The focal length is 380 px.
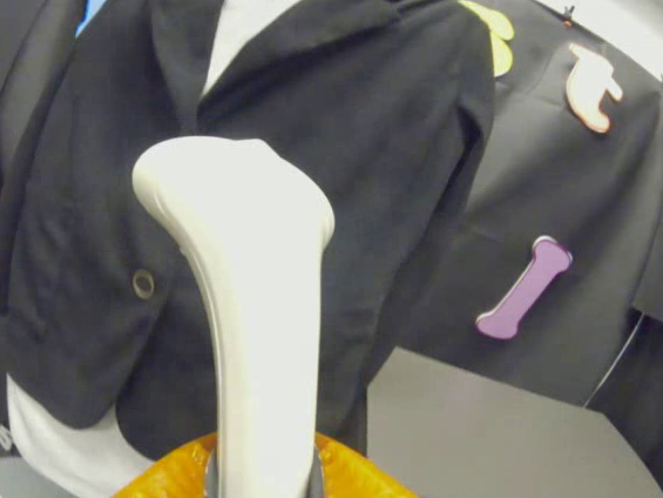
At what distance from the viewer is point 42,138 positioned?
264 millimetres

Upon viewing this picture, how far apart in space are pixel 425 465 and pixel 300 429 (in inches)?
8.75

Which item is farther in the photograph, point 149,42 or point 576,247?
point 576,247

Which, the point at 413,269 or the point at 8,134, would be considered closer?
the point at 413,269

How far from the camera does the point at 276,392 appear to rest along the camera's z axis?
10.7cm

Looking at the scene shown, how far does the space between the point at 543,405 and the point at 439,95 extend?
54.2 centimetres

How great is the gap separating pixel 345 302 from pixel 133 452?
0.26 meters

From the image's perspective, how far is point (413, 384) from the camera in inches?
16.57

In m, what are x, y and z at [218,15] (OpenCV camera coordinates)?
(-0.093, -0.261, 0.283)

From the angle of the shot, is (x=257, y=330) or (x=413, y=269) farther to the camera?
(x=413, y=269)

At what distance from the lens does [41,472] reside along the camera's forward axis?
27.9 centimetres

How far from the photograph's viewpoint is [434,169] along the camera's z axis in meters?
0.29

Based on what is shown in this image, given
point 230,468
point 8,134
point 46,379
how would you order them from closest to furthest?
1. point 230,468
2. point 46,379
3. point 8,134

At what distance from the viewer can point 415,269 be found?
317 mm

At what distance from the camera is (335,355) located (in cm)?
27.9

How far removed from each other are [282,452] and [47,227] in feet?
1.01

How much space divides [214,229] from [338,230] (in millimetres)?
168

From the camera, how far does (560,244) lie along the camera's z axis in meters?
0.77

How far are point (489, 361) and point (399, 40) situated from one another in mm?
850

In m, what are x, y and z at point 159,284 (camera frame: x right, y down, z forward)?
(-0.130, 0.030, 0.265)

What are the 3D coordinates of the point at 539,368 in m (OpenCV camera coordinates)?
(0.566, 0.336, 0.843)

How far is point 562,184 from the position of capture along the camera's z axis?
73.0 cm

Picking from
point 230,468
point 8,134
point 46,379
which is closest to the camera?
point 230,468
